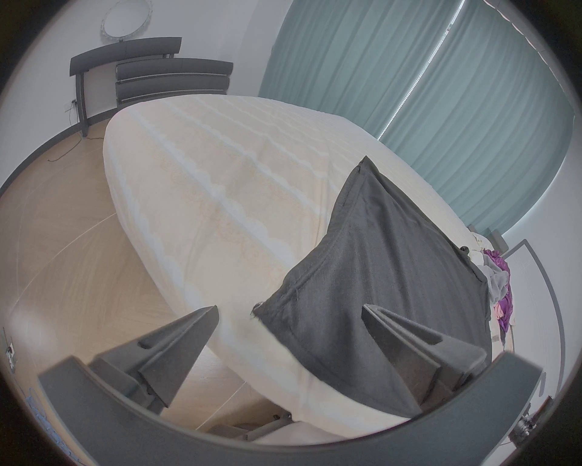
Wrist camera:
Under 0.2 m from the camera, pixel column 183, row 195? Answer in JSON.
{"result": true}
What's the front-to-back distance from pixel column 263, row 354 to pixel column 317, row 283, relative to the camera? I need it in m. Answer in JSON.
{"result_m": 0.029}
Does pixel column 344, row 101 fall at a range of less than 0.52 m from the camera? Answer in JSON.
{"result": false}
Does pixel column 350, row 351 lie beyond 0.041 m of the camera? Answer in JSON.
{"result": true}
